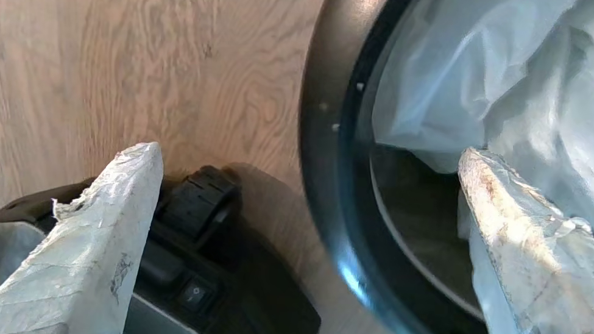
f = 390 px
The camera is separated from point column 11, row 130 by 776 mm.
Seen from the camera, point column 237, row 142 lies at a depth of 569 mm.
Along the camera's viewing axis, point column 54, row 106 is 689 mm out.
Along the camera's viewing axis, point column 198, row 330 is 371 mm out.
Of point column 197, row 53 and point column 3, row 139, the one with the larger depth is point column 3, row 139.
